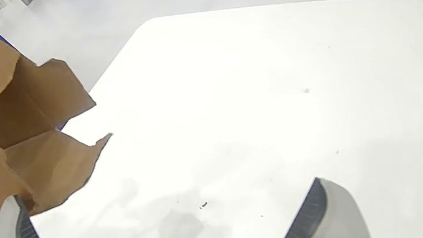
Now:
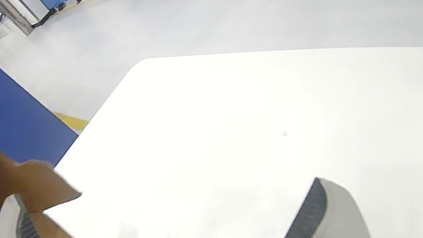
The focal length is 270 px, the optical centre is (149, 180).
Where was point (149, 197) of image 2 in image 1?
[154, 156]
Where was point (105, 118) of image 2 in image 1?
[108, 80]
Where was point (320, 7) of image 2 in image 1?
out of view
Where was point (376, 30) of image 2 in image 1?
out of view
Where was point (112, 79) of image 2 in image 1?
[116, 49]
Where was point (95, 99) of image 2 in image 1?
[99, 69]
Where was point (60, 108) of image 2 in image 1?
hidden
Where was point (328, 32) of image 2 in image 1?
out of view
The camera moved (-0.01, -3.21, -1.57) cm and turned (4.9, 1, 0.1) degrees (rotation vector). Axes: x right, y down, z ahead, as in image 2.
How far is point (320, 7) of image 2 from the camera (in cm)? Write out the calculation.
Match in image 1: out of view, so can't triangulate
Depth by eye: about 150.1 cm
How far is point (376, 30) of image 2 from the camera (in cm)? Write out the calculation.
Match in image 1: out of view, so can't triangulate
Depth by eye: about 122.7 cm
